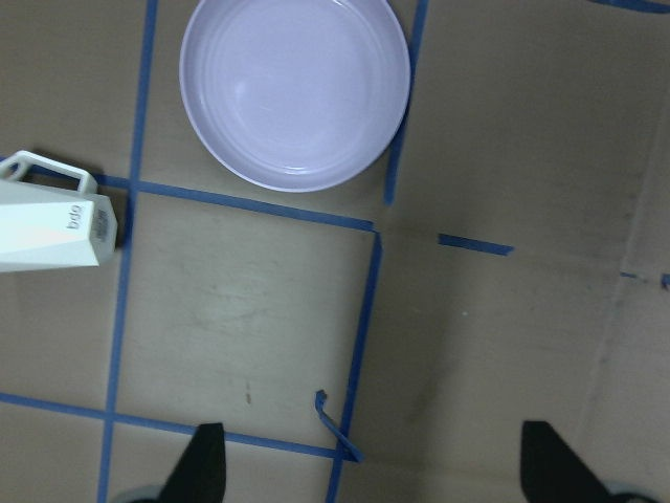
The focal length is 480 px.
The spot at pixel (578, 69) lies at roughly 0.45 m from the camera.
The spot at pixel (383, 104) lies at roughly 0.44 m from the camera.
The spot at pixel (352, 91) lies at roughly 0.44 m from the camera.
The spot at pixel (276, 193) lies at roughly 0.46 m from the camera.
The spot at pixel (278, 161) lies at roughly 0.45 m from the camera.
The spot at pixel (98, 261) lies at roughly 0.43 m from the camera.
